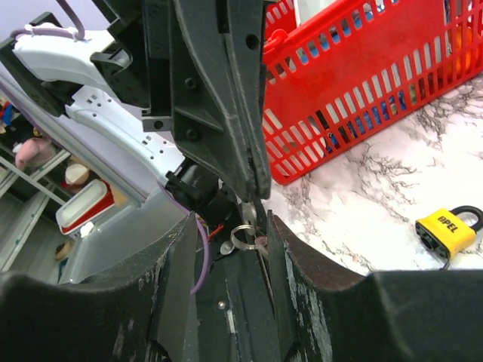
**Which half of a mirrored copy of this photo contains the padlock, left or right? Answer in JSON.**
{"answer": "left"}

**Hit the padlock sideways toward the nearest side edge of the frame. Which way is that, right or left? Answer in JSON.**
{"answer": "right"}

